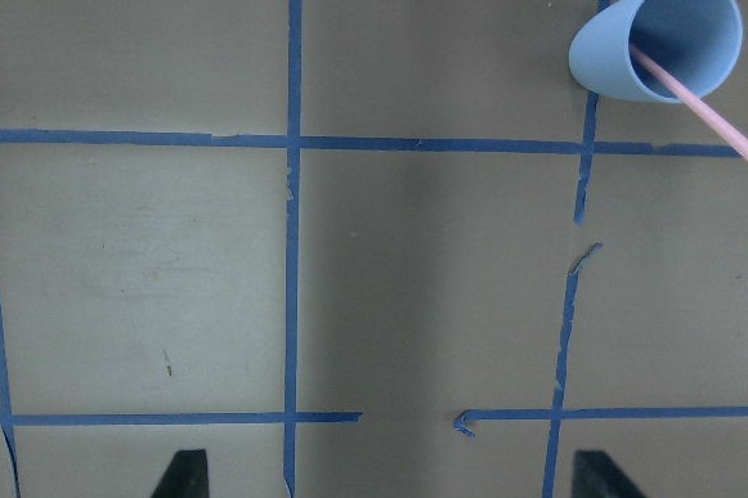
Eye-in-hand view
Operator: to reach the thin pink chopstick at (706,113) the gripper should move how much each direction in its frame
[A] 8 inches to the left, then 5 inches up, then 9 inches forward
[B] 8 inches to the right, then 5 inches up, then 9 inches forward
[C] 8 inches to the left, then 5 inches down, then 9 inches forward
[D] 8 inches to the right, then 5 inches down, then 9 inches forward
Robot: B
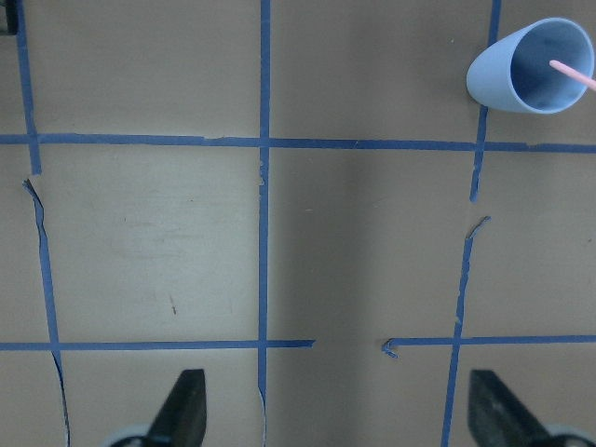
Operator: to reach the cup at (524,86) the gripper should move how much each direction in its frame
[A] 9 inches to the right, then 7 inches up, then 12 inches forward
[B] 9 inches to the right, then 7 inches down, then 12 inches forward
[C] 9 inches to the left, then 7 inches up, then 12 inches forward
[D] 9 inches to the left, then 7 inches down, then 12 inches forward
Robot: A
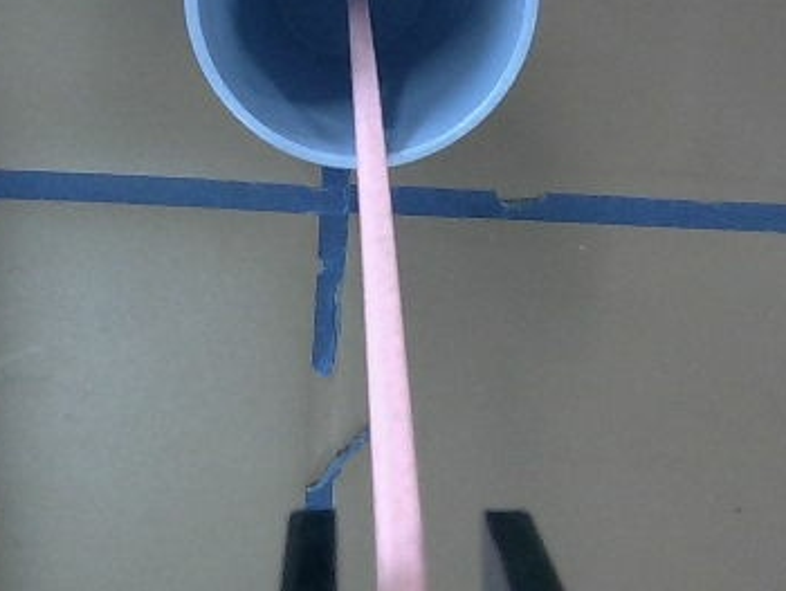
Operator: to reach the thin pink chopstick at (389,401) the gripper should move how much each direction in its frame
[A] 0 inches to the left, then 1 inch down, then 0 inches forward
[B] 0 inches to the left, then 1 inch up, then 0 inches forward
Robot: B
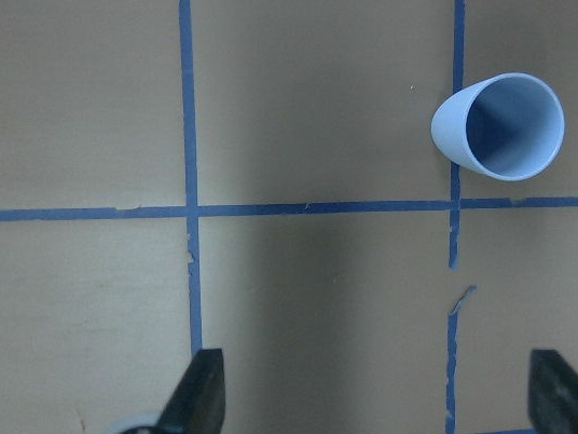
Operator: to reach the cup at (499,126) the gripper should move how much each direction in its frame
[A] 5 inches to the left, then 3 inches up, then 12 inches forward
[B] 5 inches to the right, then 3 inches down, then 12 inches forward
[C] 5 inches to the right, then 3 inches up, then 12 inches forward
[D] 5 inches to the left, then 3 inches down, then 12 inches forward
Robot: C
